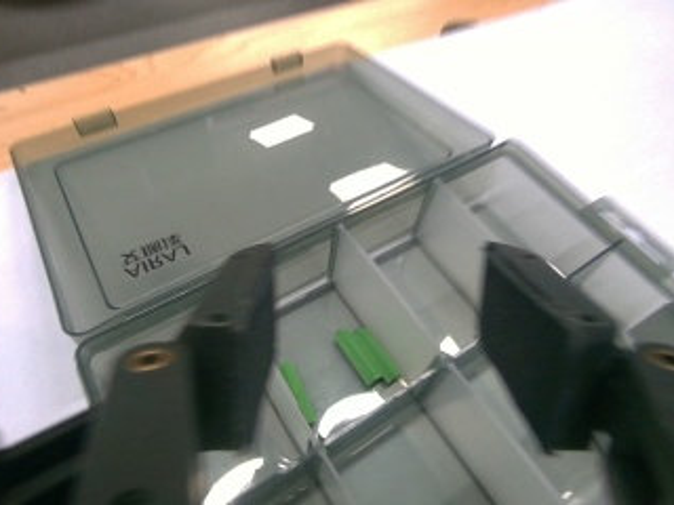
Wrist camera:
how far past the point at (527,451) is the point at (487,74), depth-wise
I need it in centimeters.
13.5 centimeters
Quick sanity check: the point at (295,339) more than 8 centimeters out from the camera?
yes
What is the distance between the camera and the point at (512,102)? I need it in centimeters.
29.3 centimeters
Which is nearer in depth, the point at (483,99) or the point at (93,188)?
the point at (93,188)
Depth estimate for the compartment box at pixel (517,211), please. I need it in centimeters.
22.3 centimeters
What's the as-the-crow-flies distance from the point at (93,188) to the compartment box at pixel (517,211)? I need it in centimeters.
20.5 centimeters
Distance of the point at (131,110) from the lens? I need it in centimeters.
25.1 centimeters
